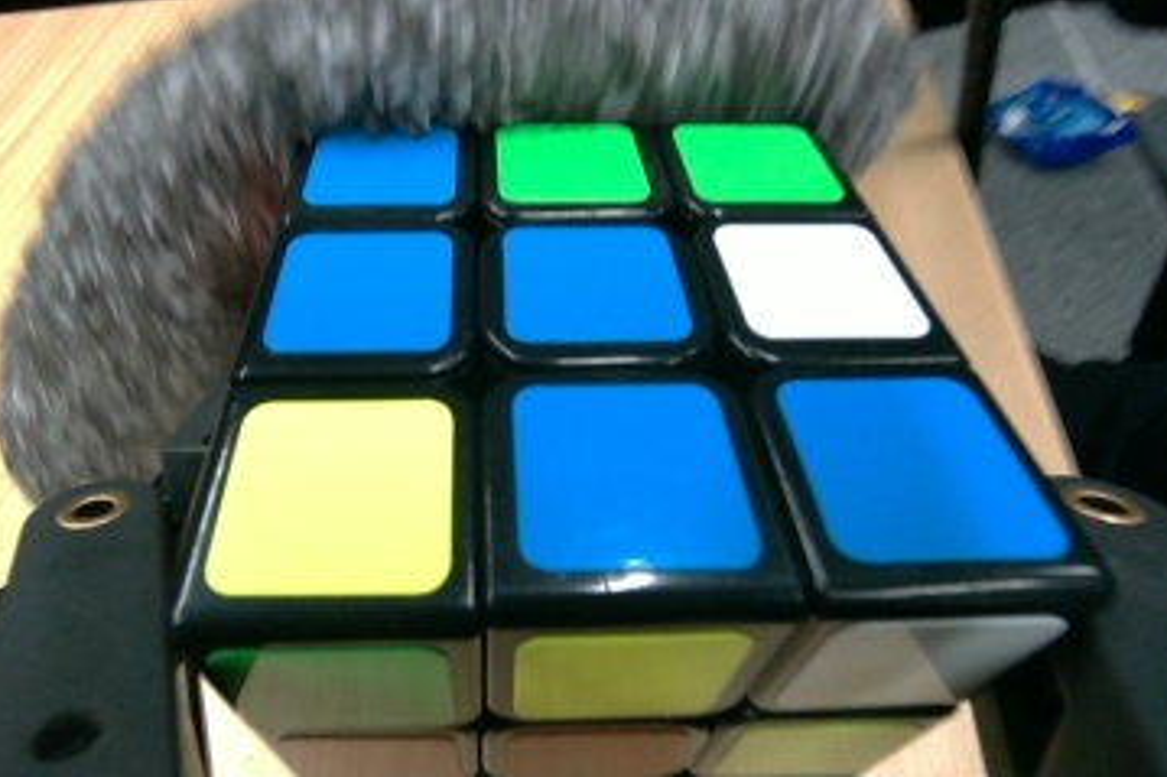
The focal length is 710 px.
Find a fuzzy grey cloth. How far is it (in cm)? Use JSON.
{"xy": [125, 313], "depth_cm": 10.8}
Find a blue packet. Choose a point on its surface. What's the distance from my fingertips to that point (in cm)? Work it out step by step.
Where the fingertips would meet: at (563, 399), depth ~ 11.2 cm
Blue packet: at (1048, 121), depth ~ 112.4 cm
Ahead = object depth - fingertip depth = 112.4 - 11.2 = 101.2 cm
Right of the fingertips ~ 87.0 cm
Down from the fingertips ~ -42.9 cm
Straight-line distance = sqrt(ahead**2 + right**2 + down**2) = sqrt(101.2**2 + 87.0**2 + (-42.9)**2) = 140.2 cm
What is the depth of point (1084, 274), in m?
1.014
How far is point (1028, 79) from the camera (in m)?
1.289
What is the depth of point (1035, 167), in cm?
113.9
